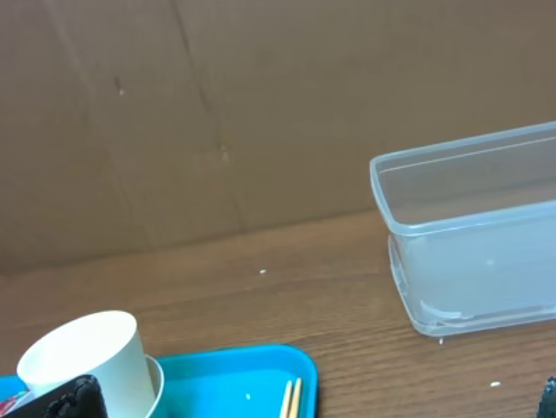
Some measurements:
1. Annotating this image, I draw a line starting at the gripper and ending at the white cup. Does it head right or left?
Left.
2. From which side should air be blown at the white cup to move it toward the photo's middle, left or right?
Left.
